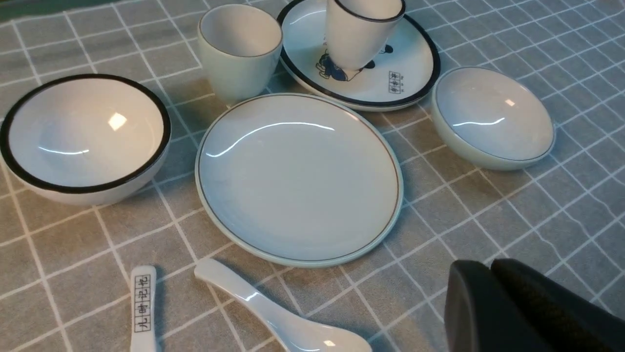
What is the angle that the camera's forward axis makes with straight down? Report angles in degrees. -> roughly 36 deg
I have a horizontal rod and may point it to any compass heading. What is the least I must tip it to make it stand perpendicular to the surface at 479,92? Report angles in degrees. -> roughly 31 deg
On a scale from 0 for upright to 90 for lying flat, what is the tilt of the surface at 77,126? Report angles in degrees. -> roughly 61 deg
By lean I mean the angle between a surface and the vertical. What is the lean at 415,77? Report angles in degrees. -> roughly 66 deg
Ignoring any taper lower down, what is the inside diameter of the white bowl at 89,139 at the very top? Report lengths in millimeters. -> roughly 103 millimeters
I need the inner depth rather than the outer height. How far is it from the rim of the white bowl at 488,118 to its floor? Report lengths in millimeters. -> roughly 41 millimeters
